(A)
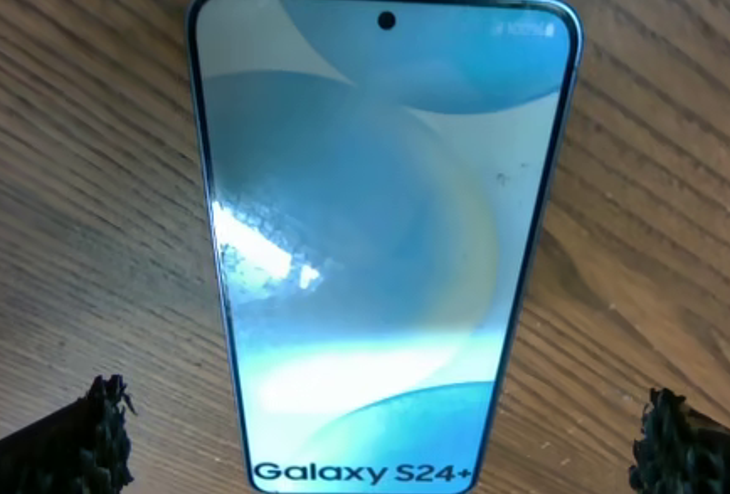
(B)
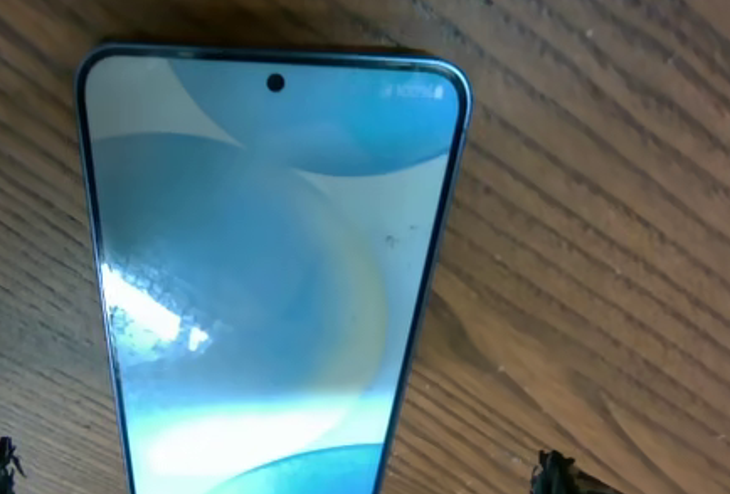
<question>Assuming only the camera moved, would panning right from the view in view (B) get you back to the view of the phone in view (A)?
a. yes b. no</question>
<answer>b</answer>
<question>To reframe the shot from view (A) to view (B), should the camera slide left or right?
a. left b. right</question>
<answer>b</answer>
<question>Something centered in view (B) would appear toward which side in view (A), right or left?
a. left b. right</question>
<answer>b</answer>
